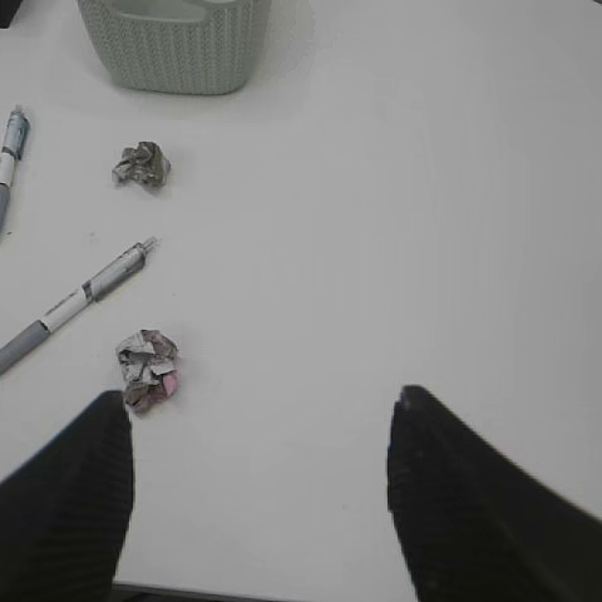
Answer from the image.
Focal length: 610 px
Q: Sideways adjustment for the grey pen at (18, 126) in cm? Tell me briefly.
A: It's 18.2 cm to the left.
Q: Say the depth of the grey pen at (18, 126). Report lengths in cm. Tell me briefly.
A: Approximately 48.9 cm.
